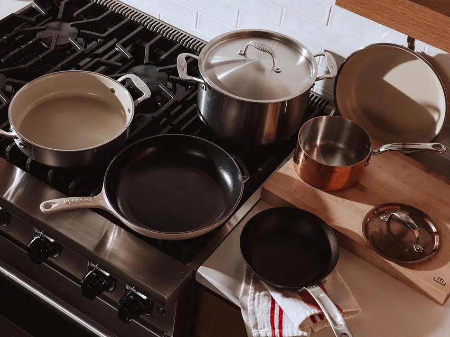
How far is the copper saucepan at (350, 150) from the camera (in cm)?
123.3
